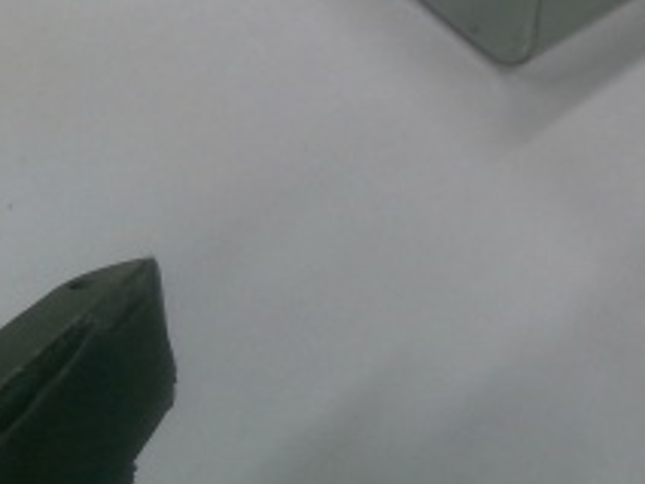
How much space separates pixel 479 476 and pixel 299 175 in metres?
0.086

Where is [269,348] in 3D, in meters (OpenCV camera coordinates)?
(-0.011, 0.023, 0.148)

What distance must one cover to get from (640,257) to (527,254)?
0.085 feet

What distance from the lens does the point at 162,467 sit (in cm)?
13.9

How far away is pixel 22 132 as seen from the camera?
194 millimetres

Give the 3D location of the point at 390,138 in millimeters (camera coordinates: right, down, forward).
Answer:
(19, -27, 173)

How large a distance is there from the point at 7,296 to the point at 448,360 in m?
0.104

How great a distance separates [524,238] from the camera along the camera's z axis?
0.497ft

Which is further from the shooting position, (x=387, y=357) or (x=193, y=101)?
(x=193, y=101)

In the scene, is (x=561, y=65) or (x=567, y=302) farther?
(x=561, y=65)

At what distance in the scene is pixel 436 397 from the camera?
0.445ft

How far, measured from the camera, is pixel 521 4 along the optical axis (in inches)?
6.06

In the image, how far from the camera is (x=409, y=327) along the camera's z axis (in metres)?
0.145

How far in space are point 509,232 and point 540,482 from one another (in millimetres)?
57

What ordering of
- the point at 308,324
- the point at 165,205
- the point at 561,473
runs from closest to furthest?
the point at 561,473 < the point at 308,324 < the point at 165,205

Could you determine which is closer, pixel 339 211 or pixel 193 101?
pixel 339 211

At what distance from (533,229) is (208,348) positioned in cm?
7.9

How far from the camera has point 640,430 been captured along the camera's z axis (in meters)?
0.125

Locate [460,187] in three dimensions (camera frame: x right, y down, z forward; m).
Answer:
(0.035, -0.014, 0.162)

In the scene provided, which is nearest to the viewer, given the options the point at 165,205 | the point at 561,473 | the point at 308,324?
the point at 561,473

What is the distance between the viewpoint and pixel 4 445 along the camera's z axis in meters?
0.065

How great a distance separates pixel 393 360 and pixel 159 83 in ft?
0.356

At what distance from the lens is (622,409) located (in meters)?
0.127
